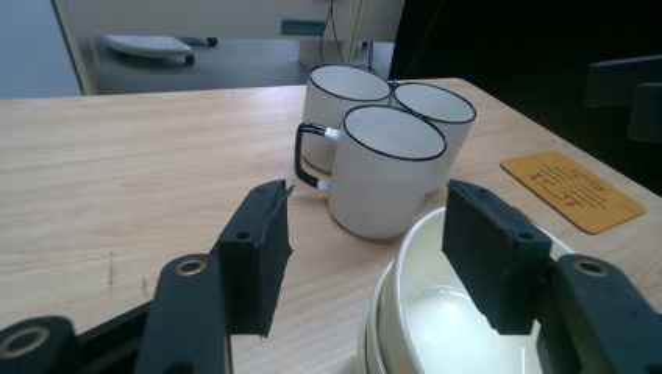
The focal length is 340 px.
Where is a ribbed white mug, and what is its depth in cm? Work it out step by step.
Location: (392, 144)
Opposite edges: (334, 216), (389, 107)
Span in pixels = √((389 - 334)² + (216 - 107)²) = 122 px
Physical span ≈ 11.3 cm
Depth = focal length · physical span / span in pixels = 340 · 11.3 / 122 = 31.5 cm
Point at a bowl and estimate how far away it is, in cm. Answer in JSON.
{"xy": [437, 335], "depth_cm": 19.0}
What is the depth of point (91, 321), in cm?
21.6
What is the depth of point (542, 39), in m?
1.149
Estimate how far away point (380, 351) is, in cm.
14.5
